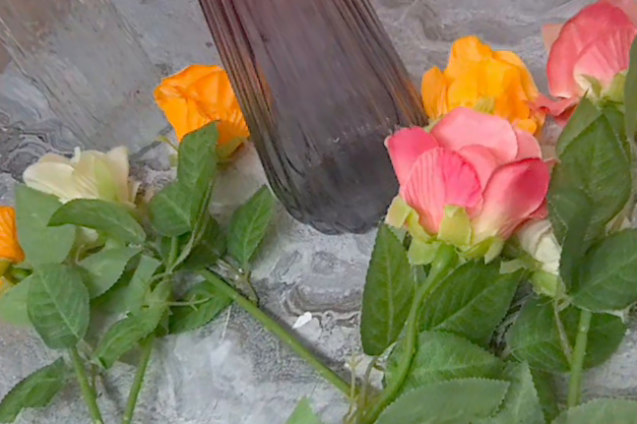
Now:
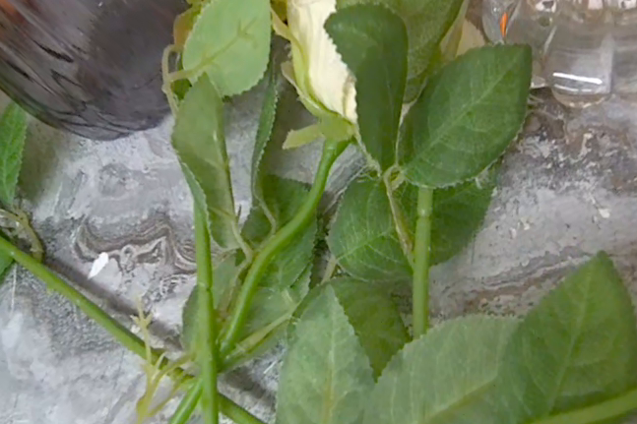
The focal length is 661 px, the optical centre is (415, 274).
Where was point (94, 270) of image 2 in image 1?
[298, 322]
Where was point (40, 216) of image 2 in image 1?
[257, 276]
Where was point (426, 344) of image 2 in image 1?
[585, 410]
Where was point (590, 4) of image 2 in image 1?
out of view
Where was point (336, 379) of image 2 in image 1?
out of view
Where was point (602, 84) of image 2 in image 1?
out of view
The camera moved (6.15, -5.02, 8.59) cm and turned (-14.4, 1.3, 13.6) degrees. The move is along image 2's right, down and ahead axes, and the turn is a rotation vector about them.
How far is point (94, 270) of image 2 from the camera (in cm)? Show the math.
In image 1: (298, 322)
Lens distortion: small
Corrected for the turn = (298, 322) rotated by (14.4, -1.3, -13.6) degrees = (276, 185)
Shift in x = 276 − 94 = 182 px
Pixels from centre = 276 − 415 = -139 px
Depth = (focal length × move right − pixels from centre × move ahead) ÷ shift = (661 × 6.15 − (-139) × 8.59) ÷ 182 = (4065.15 − (-1194.01)) ÷ 182 = 5259.16 ÷ 182 = 28.9 cm
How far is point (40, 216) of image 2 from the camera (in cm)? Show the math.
In image 1: (257, 276)
Lens distortion: small
Corrected for the turn = (257, 276) rotated by (14.4, -1.3, -13.6) degrees = (222, 148)
Shift in x = 222 − 40 = 182 px
Pixels from centre = 222 − 415 = -193 px
Depth = (focal length × move right − pixels from centre × move ahead) ÷ shift = (661 × 6.15 − (-193) × 8.59) ÷ 182 = (4065.15 − (-1657.87)) ÷ 182 = 5723.02 ÷ 182 = 31.4 cm
